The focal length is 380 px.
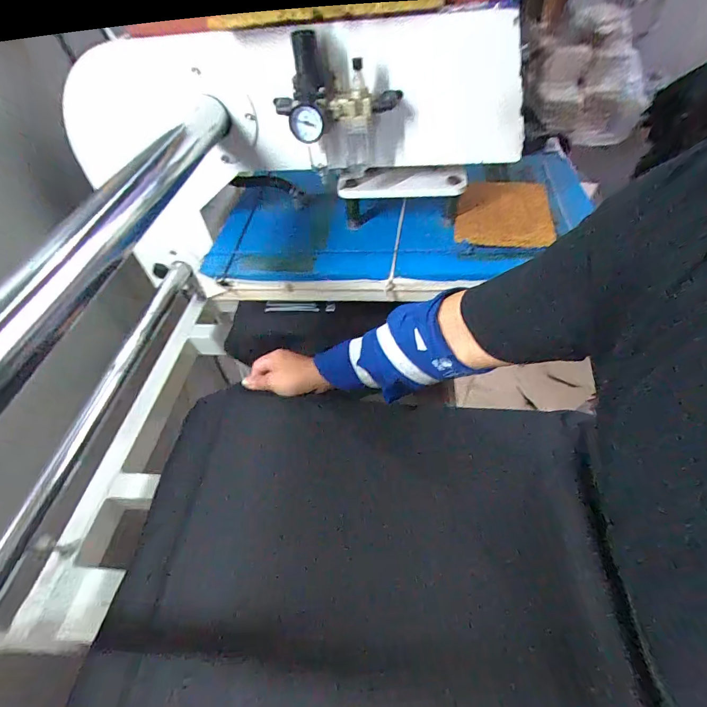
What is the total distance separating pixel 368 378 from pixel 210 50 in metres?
0.440

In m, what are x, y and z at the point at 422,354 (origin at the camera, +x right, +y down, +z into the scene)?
(0.080, 0.001, 0.441)

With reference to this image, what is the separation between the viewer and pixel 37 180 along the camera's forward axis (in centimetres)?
66.3

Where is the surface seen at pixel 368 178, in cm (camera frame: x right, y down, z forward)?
(2.2, -26.7, 57.9)

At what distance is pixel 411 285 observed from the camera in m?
0.558

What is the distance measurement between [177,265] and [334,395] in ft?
1.405

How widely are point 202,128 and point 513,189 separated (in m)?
0.508

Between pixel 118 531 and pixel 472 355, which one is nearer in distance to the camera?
pixel 472 355

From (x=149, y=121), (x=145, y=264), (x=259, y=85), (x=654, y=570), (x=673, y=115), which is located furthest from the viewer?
(x=673, y=115)

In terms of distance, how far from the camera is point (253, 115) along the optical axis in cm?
51.3

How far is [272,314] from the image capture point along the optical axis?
2.325 ft

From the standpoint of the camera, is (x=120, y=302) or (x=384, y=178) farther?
(x=120, y=302)

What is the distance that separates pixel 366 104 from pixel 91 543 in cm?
73.1

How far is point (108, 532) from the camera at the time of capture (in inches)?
23.13

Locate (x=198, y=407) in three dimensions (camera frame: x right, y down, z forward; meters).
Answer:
(-0.250, 0.087, 0.608)

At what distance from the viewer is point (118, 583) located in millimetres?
539

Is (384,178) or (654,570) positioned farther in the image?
(384,178)

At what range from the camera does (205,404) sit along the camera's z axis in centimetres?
60.4

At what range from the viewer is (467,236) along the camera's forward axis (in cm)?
56.4

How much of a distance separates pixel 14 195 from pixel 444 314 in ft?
2.569

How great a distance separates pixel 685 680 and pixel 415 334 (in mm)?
371

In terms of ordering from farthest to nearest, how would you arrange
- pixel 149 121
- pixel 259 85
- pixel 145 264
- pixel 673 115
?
pixel 673 115, pixel 145 264, pixel 149 121, pixel 259 85

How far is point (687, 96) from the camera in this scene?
1.288m
